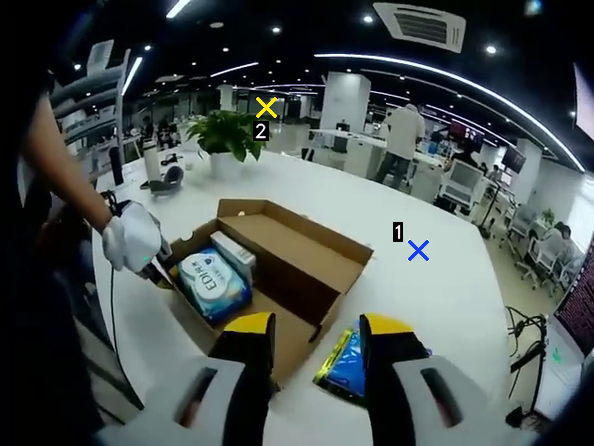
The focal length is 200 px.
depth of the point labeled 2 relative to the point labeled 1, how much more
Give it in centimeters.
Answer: 467.2
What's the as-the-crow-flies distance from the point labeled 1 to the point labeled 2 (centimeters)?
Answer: 624.9
